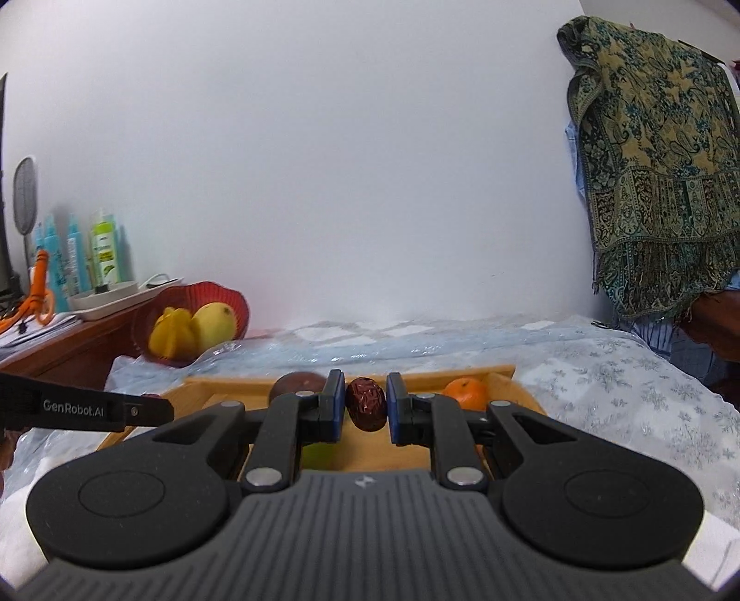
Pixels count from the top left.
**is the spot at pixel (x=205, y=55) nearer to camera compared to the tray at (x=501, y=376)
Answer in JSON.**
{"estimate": false}

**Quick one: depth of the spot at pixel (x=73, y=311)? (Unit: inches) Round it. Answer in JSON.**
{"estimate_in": 18}

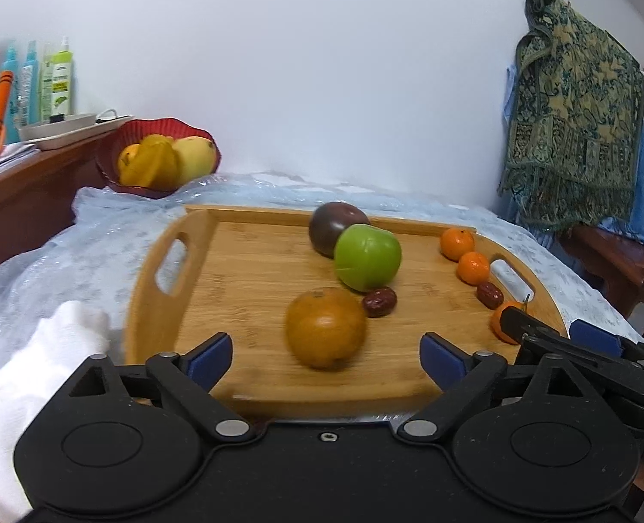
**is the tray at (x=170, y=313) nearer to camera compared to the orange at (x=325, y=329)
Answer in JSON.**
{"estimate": false}

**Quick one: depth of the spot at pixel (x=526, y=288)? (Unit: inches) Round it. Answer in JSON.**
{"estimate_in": 12}

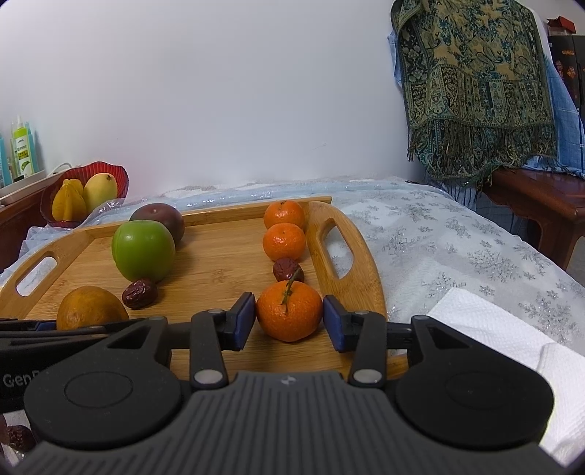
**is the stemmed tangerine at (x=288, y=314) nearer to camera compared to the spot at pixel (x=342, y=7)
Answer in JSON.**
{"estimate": true}

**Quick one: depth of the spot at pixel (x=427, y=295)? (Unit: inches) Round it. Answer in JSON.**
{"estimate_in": 8}

